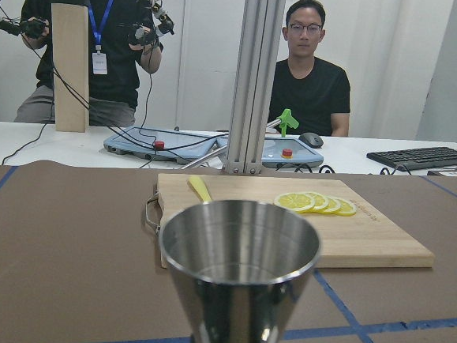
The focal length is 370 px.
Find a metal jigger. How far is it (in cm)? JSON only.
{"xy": [241, 258], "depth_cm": 13.9}
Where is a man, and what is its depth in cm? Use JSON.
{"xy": [310, 85], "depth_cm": 176.4}
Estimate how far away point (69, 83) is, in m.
1.162
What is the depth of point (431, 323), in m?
0.352
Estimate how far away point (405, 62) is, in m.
2.276
